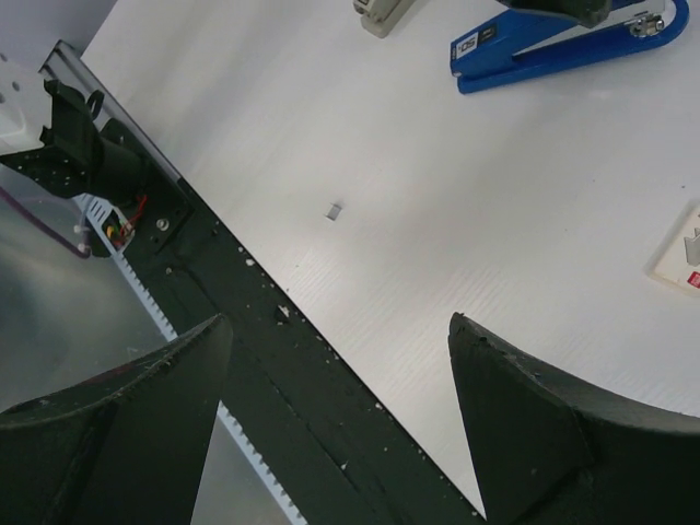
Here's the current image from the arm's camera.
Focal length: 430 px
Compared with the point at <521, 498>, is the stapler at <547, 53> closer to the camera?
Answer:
nope
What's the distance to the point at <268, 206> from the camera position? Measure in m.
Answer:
~0.425 m
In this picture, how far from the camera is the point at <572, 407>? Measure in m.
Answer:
~0.074 m
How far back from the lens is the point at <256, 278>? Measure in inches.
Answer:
~16.4 in
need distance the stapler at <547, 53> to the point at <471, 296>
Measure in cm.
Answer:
~19.1 cm
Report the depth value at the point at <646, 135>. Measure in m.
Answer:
~0.298 m
